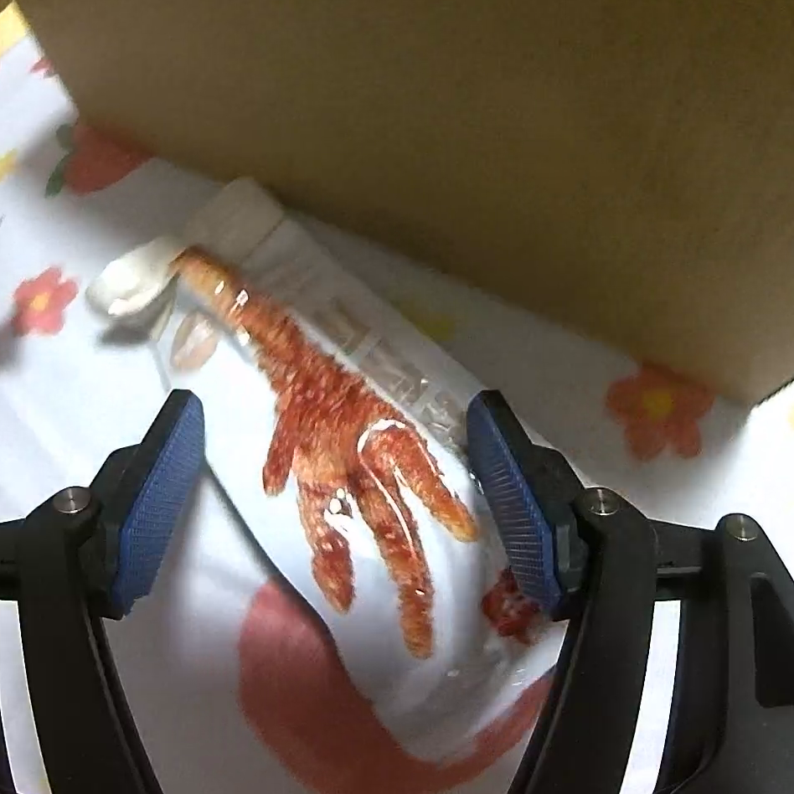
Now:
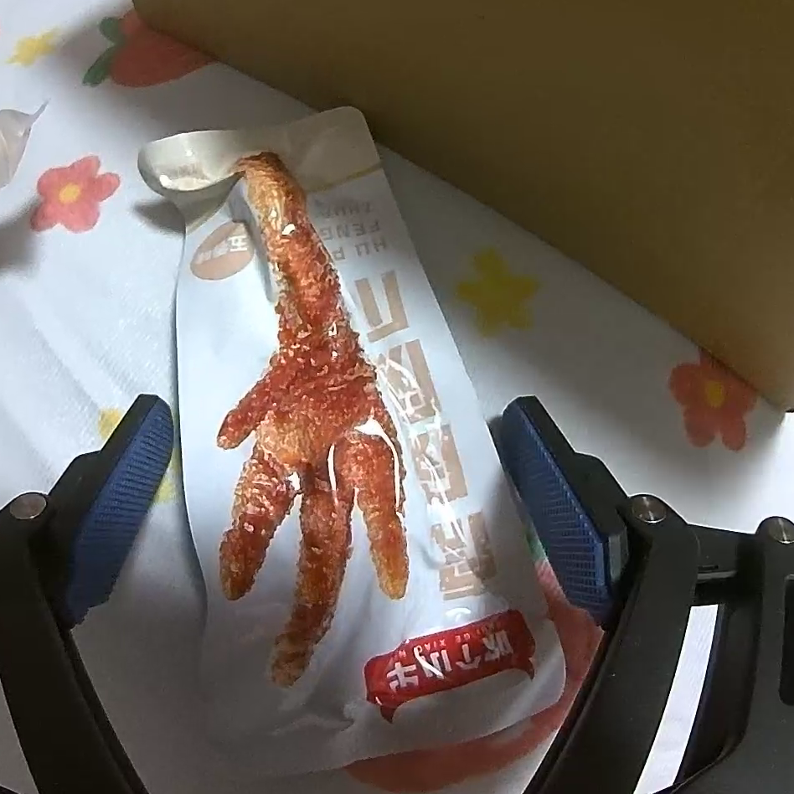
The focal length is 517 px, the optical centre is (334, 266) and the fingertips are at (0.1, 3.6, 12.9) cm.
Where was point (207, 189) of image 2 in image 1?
[154, 302]
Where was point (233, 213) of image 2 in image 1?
[186, 308]
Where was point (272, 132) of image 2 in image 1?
[190, 226]
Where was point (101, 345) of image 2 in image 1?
[76, 430]
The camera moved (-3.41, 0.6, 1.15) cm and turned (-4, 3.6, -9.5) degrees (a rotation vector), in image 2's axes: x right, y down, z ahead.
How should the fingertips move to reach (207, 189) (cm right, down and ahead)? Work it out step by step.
Match in image 1: (154, 302)
Lens distortion: too large to triangulate
Depth ≈ 13.6 cm
Right of the camera = (x - centre x) × depth / focal length = (207 - 334) × 13.6 / 517 = -3.3 cm
Down from the camera = (y - centre y) × depth / focal length = (189 - 266) × 13.6 / 517 = -2.0 cm
From the fingertips = (right, down, depth) - fingertips = (-3.3, -2.0, 13.6) - (0.1, 3.6, 12.9) = (-3.4, -5.6, 0.7) cm
Would the fingertips close on that exact spot? no
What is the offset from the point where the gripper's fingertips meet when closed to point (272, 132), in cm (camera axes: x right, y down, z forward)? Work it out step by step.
Match in image 1: (190, 226)
Lens distortion: small
Corrected for the turn = (190, 226) rotated by (4, -3.6, 9.5) degrees = (165, 162)
Disparity in x = 165 - 272 = -107 px
Pixels from centre = 165 - 334 = -169 px
Depth = (focal length × move right - pixels from centre × move ahead) / disparity = (517 × (-3.41) - (-169) × 1.15) / (-107) = (-1762.97 - (-194.35)) / (-107) = -1568.62 / (-107) = 14.7 cm
Right of the camera = (x - centre x) × depth / focal length = (272 - 334) × 14.7 / 517 = -1.8 cm
Down from the camera = (y - centre y) × depth / focal length = (132 - 266) × 14.7 / 517 = -3.8 cm
From the fingertips = (right, down, depth) - fingertips = (-1.8, -3.8, 14.7) - (0.1, 3.6, 12.9) = (-1.9, -7.4, 1.8) cm
Would the fingertips close on that exact spot? no
